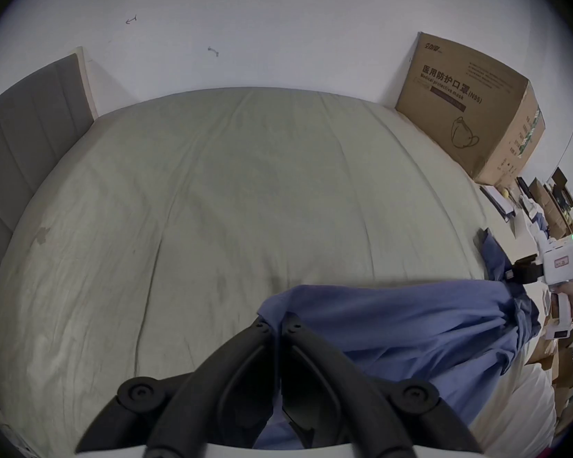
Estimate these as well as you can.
> Depth-wise, the spot at pixel <318, 183> or the spot at pixel <366, 75>: which comes first?
A) the spot at pixel <366, 75> B) the spot at pixel <318, 183>
B)
> How far is the spot at pixel <125, 270> located from the spot at pixel <318, 183>?
A) 30.2 centimetres B) 17.4 centimetres
A)
> Tell me how much more distant the spot at pixel <327, 280> is than the spot at pixel <292, 324>.
A) 8.0 centimetres B) 12.2 centimetres C) 5.3 centimetres
B)
> Depth to the spot at pixel <125, 270>, please.
A) 8.2 centimetres B) 3.8 centimetres C) 17.9 centimetres D) 39.0 centimetres
C)
> I want to know how far the spot at pixel <123, 189> is from the camera.
A) 12.3 centimetres B) 6.0 centimetres C) 25.3 centimetres D) 52.0 centimetres
C)
> Camera distance of the spot at pixel <230, 223>?
A) 23.9 centimetres B) 5.1 centimetres C) 51.8 centimetres D) 11.0 centimetres
A)
